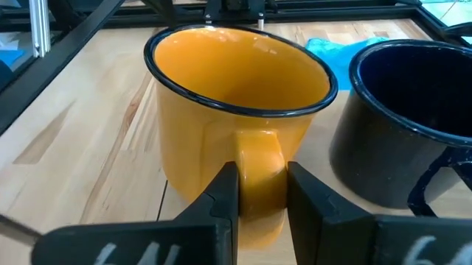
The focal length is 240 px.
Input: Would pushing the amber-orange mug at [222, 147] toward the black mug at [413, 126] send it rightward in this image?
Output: yes
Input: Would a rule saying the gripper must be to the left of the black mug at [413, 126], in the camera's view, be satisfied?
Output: yes
